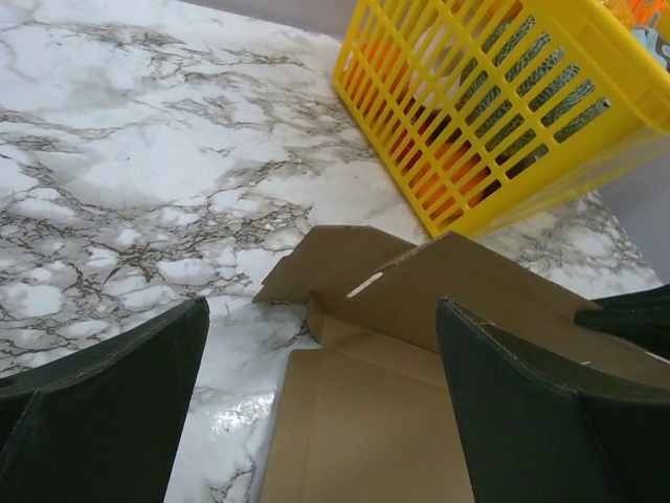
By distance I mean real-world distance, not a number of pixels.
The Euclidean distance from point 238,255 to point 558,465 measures 28.9 centimetres.
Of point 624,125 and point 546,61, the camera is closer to point 624,125.
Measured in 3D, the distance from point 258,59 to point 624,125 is 37.3 centimetres.
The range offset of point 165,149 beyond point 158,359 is 23.9 centimetres.
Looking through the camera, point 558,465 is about 6.8 centimetres away.
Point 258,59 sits 46.8 centimetres from the camera.
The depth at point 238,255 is 33.0 centimetres.
